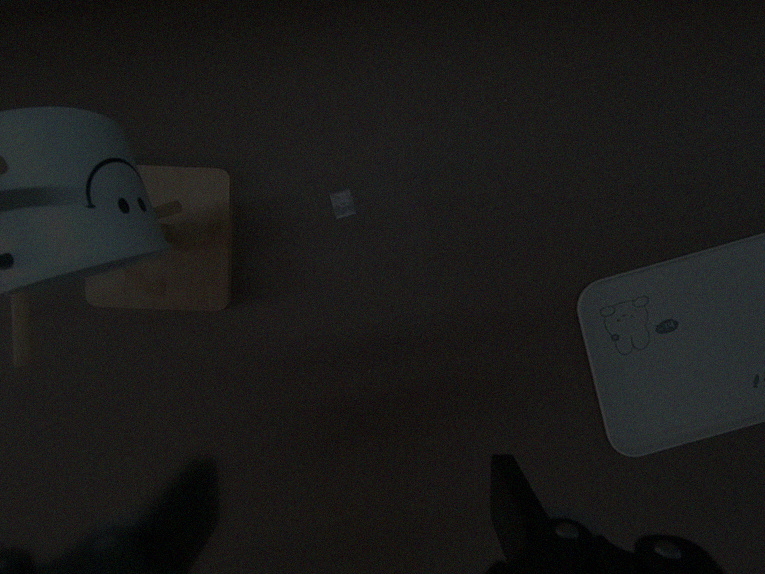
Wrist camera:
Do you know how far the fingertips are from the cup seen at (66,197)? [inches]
8.3
